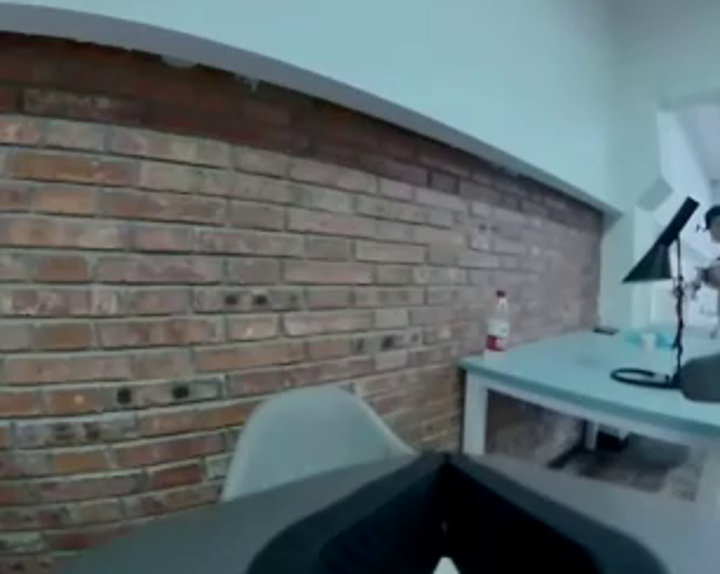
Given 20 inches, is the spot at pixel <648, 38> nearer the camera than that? No
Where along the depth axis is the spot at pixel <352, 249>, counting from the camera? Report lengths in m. 0.877 meters
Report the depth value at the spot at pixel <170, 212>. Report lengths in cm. 65.9 centimeters
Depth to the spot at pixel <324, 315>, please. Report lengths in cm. 84.4 centimeters
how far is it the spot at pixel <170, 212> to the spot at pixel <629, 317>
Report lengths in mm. 2076 millimeters
